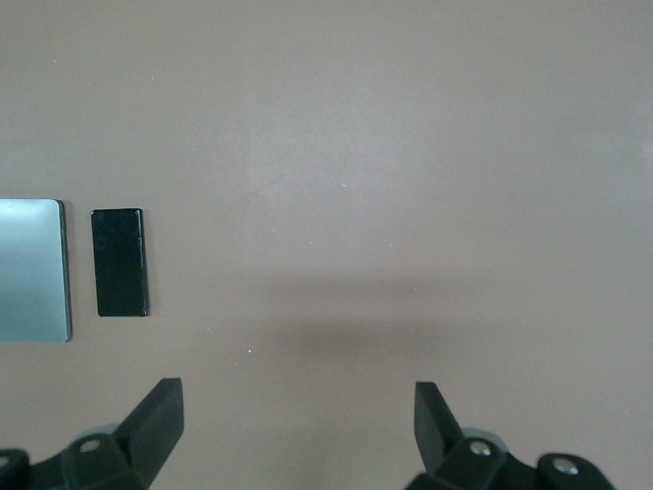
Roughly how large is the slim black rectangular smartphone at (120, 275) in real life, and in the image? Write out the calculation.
Physical size: about 15.4 cm
Edge pixels: (116, 209), (123, 315)
Size in the image = sqrt((123 - 116)^2 + (315 - 209)^2) = 106 px
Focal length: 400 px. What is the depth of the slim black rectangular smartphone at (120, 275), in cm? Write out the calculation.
Depth = focal length * physical size / size in the image = 400 * 15.4 / 106 = 58.1 cm
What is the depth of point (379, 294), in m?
0.567
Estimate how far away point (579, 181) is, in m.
0.543
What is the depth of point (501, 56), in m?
0.530
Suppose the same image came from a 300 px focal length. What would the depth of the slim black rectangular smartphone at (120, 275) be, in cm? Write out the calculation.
Depth = focal length * physical size / size in the image = 300 * 15.4 / 106 = 43.6 cm
